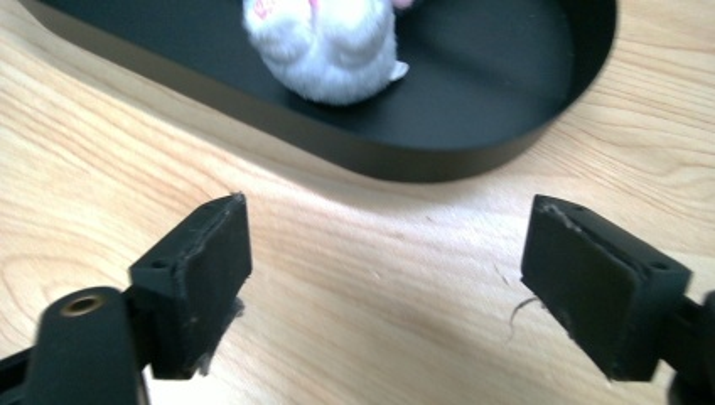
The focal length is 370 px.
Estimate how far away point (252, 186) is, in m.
0.149
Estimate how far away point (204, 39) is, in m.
0.172
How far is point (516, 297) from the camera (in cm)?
13.4
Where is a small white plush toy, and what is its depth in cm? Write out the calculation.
Pixel: (324, 41)
Edges: (258, 52), (395, 52)
Size in the image = 395 − 258 = 137 px
Real size ≈ 4.9 cm
Distance = focal length × real size ÷ size in the image = 370 × 4.9 ÷ 137 = 13.2 cm
